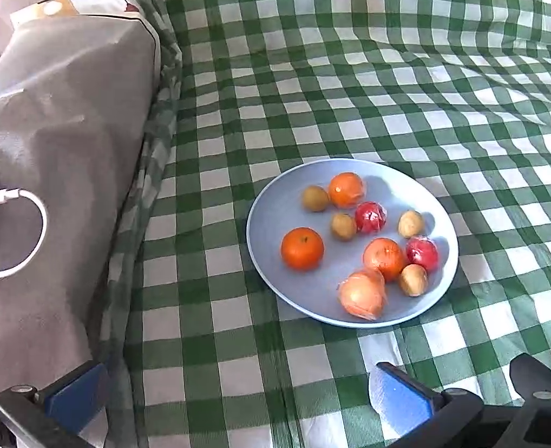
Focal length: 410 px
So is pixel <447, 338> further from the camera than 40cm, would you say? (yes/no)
no
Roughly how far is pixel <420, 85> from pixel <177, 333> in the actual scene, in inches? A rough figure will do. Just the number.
20
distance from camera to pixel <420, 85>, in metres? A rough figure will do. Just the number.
0.57
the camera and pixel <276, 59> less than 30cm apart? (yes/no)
no
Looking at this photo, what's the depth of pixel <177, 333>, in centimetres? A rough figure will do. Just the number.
32
